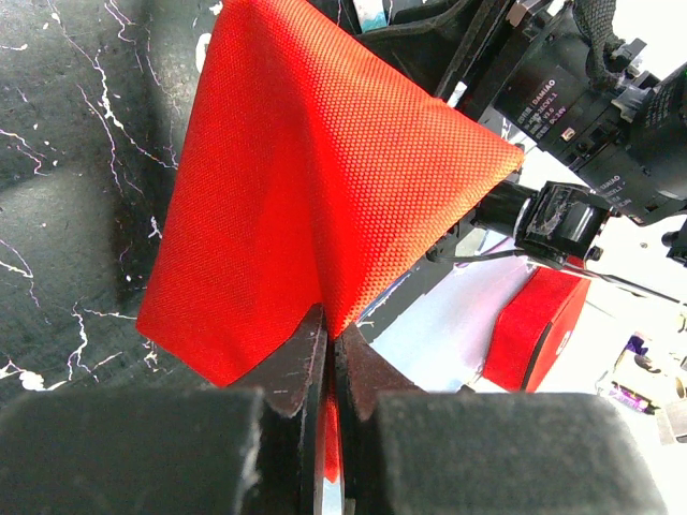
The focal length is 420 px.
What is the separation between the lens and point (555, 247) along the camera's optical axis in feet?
1.41

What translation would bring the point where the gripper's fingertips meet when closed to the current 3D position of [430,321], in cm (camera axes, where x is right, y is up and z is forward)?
(13.3, -6.5, 42.9)

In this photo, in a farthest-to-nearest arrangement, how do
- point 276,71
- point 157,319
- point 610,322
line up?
point 610,322, point 157,319, point 276,71

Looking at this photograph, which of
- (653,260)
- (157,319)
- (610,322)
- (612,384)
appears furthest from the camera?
(610,322)

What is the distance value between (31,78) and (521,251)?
45.5 centimetres

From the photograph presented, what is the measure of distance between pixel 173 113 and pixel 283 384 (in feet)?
0.60

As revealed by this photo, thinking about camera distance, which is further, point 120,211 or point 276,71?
point 120,211

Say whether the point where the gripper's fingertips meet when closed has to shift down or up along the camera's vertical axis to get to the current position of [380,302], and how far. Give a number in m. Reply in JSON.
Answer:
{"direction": "down", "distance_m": 0.026}

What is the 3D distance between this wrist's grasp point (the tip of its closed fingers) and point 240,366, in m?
0.05

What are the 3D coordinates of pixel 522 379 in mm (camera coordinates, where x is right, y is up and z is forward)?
(369, -235, 827)

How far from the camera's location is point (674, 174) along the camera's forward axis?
0.17 meters

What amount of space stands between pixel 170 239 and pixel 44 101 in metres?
0.08

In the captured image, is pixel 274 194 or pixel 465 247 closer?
pixel 274 194

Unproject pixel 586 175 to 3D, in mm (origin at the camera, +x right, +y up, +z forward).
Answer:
(132, 45, 219)

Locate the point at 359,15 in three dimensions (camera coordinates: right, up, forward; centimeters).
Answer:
(1.5, 16.1, 27.4)

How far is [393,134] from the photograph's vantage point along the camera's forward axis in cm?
11.8

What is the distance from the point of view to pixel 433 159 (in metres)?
0.12

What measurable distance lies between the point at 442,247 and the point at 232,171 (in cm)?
38.4

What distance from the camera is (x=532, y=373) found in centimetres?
81.0

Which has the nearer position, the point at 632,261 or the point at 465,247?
the point at 632,261

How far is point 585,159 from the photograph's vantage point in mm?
213

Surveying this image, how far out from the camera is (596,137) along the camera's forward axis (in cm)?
20.4

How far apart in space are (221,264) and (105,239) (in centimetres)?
9.1

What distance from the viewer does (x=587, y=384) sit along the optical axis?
2457 millimetres

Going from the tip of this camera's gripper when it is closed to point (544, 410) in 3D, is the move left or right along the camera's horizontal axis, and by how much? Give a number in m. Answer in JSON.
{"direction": "right", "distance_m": 0.018}

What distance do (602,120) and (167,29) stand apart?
0.21 metres

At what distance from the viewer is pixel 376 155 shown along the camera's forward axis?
11.6 cm
